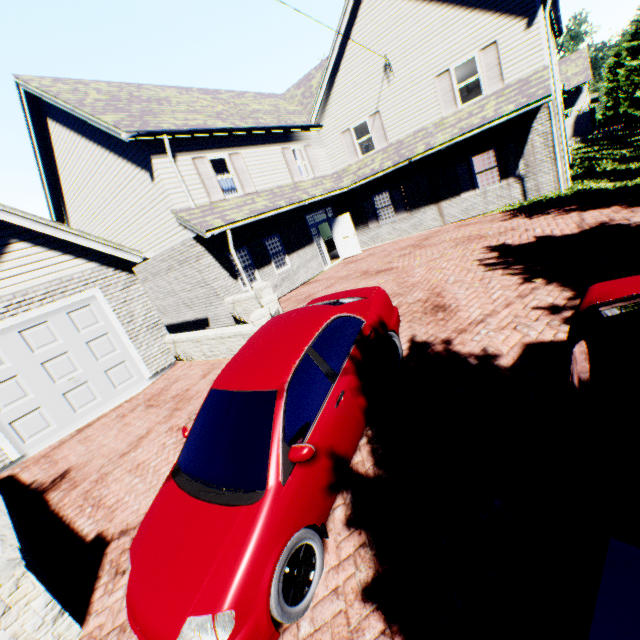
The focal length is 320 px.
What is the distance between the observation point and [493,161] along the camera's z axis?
16891 millimetres

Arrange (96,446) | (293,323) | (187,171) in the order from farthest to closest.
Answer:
(187,171) > (96,446) > (293,323)

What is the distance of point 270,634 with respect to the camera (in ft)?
8.58

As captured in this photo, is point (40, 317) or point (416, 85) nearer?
point (40, 317)

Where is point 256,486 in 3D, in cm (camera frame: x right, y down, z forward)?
(-60, 156, 300)

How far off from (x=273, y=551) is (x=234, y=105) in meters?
19.2

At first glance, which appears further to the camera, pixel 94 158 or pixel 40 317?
pixel 94 158

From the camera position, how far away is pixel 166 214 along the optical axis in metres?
11.5

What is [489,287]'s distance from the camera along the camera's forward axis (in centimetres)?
611

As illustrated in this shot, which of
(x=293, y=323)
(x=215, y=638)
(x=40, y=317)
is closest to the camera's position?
(x=215, y=638)

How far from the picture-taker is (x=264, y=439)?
320 centimetres

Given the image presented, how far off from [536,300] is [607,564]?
15.6 ft

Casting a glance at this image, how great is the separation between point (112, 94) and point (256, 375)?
15.4m

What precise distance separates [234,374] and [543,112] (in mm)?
15107

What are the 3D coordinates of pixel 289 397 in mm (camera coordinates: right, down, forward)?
(-325, 827, 3414)

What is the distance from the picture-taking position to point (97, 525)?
16.9 ft

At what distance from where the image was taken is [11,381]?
25.0 feet

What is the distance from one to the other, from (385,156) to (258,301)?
10.0 metres

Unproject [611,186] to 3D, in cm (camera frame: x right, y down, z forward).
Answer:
(971, -445, 1066)

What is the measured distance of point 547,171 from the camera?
503 inches

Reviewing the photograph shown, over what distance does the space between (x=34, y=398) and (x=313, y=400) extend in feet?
27.1

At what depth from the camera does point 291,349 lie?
3.86 metres

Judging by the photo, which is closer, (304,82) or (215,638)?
(215,638)
